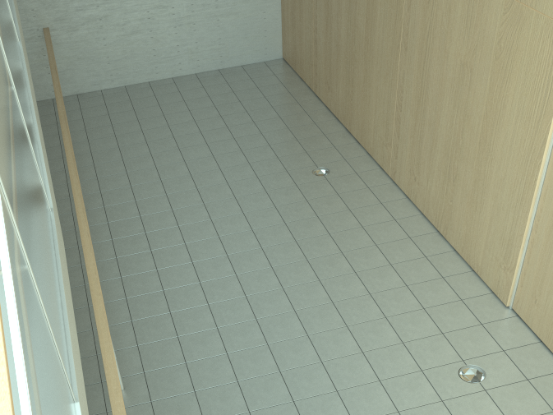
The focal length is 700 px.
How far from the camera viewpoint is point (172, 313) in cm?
567

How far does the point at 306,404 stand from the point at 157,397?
42.2 inches

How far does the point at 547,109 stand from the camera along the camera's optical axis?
4.84 m

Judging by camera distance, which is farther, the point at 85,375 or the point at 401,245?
the point at 401,245

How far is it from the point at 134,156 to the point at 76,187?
7.93ft

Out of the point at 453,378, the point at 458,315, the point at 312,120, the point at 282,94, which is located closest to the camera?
the point at 453,378

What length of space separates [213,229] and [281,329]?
64.0 inches

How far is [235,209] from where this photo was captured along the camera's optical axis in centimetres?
704

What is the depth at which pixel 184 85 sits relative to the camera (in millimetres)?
9841

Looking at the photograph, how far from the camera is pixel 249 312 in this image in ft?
18.5

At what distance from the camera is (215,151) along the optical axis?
8138 millimetres

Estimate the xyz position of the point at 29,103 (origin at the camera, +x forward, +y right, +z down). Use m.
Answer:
(4.41, -1.49, -0.61)

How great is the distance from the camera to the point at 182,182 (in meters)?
7.56

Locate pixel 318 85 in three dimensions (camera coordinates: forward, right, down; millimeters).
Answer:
(9150, 494, -1423)

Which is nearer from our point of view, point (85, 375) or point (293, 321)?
point (85, 375)

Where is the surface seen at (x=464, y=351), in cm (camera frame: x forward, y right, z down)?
(514, 139, 105)

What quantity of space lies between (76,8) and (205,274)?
15.6ft

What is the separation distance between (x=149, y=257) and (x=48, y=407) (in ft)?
14.9

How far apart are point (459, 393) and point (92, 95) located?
22.1 feet

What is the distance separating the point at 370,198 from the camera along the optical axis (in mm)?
7098

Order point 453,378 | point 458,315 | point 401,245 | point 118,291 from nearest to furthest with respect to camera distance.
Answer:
point 453,378 < point 458,315 < point 118,291 < point 401,245

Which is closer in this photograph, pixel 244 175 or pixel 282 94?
pixel 244 175

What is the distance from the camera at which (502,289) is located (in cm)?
558
